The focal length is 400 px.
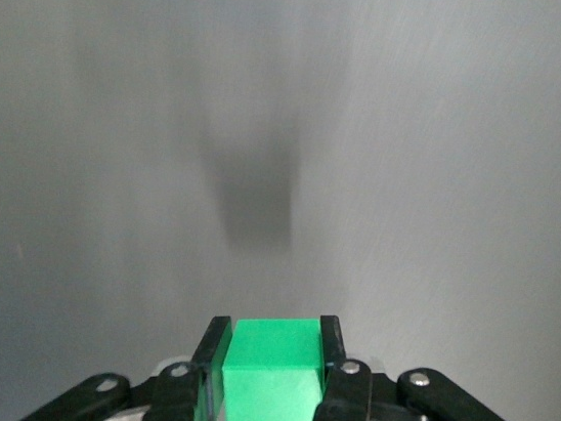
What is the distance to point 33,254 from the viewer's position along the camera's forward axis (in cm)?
24.0

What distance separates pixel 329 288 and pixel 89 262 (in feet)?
0.467

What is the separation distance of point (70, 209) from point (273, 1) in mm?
160

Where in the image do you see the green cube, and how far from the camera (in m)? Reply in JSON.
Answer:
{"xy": [270, 376], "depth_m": 0.127}

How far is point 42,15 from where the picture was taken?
0.681 feet

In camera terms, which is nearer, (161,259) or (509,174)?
(509,174)

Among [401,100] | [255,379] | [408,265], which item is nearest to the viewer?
[255,379]

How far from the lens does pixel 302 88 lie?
20.7 centimetres

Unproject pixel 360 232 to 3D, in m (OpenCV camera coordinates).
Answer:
(0.046, 0.012, 0.224)

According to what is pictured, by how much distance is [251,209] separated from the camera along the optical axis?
225 mm

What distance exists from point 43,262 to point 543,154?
291 millimetres

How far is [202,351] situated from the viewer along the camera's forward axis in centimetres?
13.4

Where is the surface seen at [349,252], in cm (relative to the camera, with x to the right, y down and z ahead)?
(4.0, 2.4, 22.7)

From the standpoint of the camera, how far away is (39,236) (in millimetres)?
237

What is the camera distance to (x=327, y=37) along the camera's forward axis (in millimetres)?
200

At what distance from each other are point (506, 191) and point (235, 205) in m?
0.151

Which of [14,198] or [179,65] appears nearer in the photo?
[179,65]

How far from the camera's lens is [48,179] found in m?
0.229
